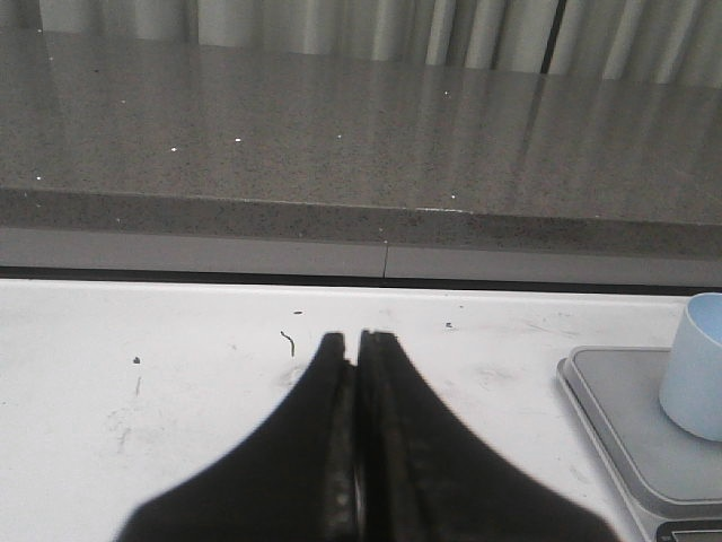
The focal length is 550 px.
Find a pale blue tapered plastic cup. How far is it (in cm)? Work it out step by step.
Position in the image: (698, 364)
Endpoints: (690, 297), (690, 433)
Size in the image = 433 - 297 = 136 px
True size ≈ 9.5 cm
Distance from the camera = focal length * true size / size in the image = 550 * 9.5 / 136 = 38.4 cm
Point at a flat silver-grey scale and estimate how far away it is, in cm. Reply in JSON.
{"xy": [632, 434], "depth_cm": 38.8}
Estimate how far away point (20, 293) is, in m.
0.516
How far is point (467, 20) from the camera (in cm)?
106.7
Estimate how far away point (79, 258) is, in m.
0.535
